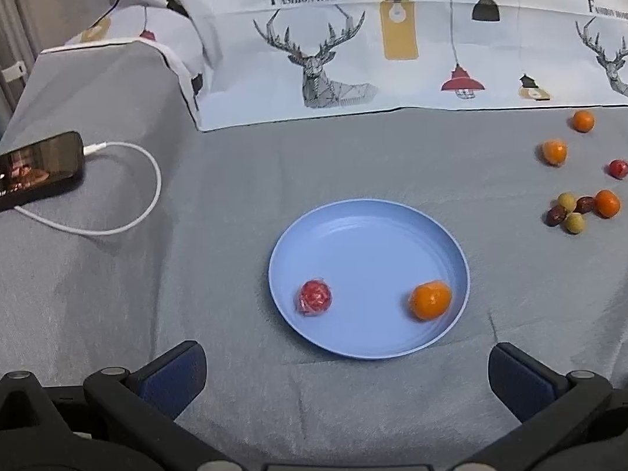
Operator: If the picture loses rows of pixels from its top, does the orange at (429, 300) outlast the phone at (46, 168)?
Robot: yes
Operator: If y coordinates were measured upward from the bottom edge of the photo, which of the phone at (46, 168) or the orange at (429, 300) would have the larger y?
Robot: the phone
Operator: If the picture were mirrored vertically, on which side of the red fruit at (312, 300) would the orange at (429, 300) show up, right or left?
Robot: right
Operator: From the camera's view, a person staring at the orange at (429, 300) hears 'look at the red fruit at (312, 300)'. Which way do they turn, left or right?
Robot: left
